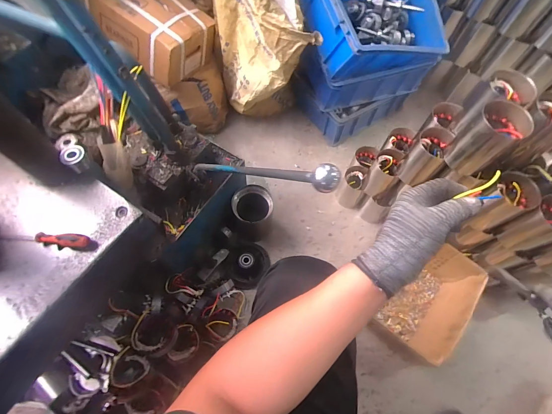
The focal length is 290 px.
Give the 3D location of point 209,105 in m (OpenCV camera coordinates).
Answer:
(-0.239, -0.362, 1.052)

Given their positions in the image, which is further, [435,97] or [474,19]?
[435,97]

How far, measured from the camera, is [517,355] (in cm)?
85.4

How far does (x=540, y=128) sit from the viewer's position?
23.30 inches

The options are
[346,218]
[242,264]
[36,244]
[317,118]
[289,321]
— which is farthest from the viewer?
[317,118]

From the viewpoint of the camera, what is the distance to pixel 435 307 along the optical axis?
0.861 m

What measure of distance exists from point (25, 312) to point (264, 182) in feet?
2.477

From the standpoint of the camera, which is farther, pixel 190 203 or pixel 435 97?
pixel 435 97

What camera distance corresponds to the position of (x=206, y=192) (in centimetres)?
75.0

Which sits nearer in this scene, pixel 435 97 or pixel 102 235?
pixel 102 235

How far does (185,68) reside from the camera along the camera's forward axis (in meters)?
0.959

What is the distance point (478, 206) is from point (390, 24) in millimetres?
857

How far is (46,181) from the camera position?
0.500m

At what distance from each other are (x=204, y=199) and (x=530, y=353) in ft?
3.368

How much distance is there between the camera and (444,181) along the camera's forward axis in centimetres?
35.3

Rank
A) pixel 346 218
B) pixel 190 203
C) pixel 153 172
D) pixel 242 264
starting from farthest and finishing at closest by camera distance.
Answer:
pixel 346 218 → pixel 242 264 → pixel 190 203 → pixel 153 172

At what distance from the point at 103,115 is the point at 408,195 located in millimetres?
560

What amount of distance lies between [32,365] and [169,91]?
2.714 ft

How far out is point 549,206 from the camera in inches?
26.01

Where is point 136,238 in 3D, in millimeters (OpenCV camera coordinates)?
(-261, 59, 549)

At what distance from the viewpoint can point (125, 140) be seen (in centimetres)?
68.6

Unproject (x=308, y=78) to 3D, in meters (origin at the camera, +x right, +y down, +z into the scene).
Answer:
(0.117, -0.468, 1.070)

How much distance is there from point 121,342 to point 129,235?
0.416 m
